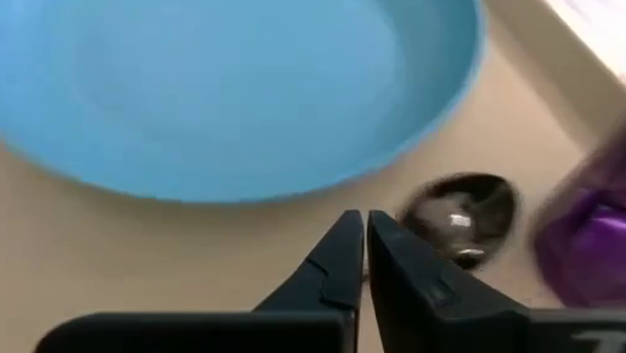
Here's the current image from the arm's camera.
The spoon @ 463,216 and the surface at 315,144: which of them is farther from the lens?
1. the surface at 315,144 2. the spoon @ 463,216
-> 1.
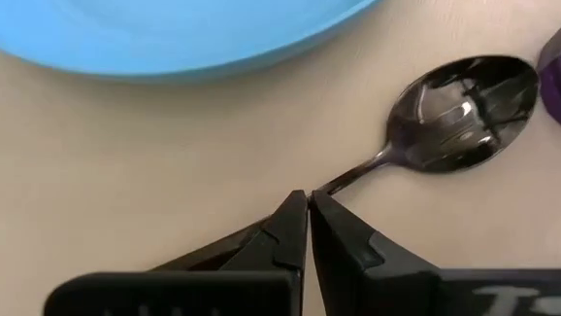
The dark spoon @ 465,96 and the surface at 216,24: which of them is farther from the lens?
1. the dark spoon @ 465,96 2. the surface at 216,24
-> 2.
